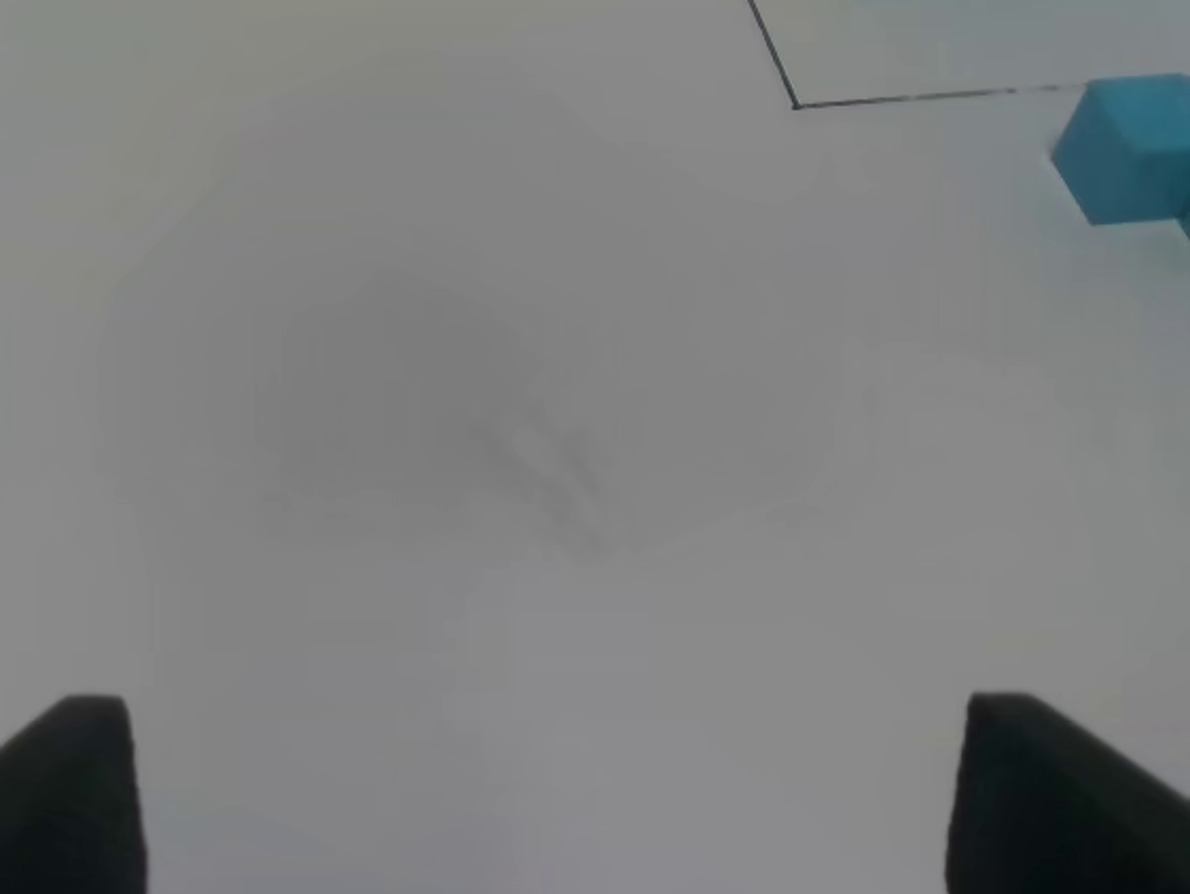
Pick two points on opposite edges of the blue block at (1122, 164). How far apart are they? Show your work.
Real size ≈ 5.4 cm
Edge pixels: (1122, 79), (1122, 221)
Size in the image = 221 − 79 = 142 px
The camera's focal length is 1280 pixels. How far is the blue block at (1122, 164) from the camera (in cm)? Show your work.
Distance from the camera = focal length × real size ÷ size in the image = 1280 × 5.4 ÷ 142 = 48.7 cm
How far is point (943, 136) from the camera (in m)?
0.53
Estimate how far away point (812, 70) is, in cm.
54.8
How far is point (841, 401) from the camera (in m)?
0.45
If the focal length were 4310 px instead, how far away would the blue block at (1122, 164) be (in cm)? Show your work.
Distance from the camera = focal length × real size ÷ size in the image = 4310 × 5.4 ÷ 142 = 163.9 cm
